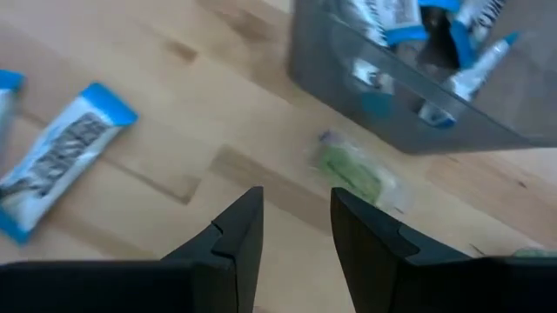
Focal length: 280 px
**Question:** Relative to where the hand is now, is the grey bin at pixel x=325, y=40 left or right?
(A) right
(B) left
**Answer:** (A) right

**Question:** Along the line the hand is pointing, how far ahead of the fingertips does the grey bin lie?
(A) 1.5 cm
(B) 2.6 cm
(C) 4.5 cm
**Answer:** (C) 4.5 cm

